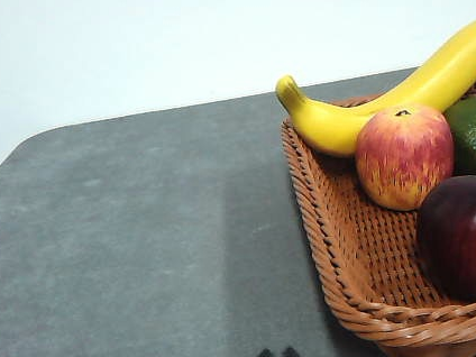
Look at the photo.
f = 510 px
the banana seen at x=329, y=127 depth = 15 in
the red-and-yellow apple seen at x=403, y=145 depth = 13 in
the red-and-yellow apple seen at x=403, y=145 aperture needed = 3 in
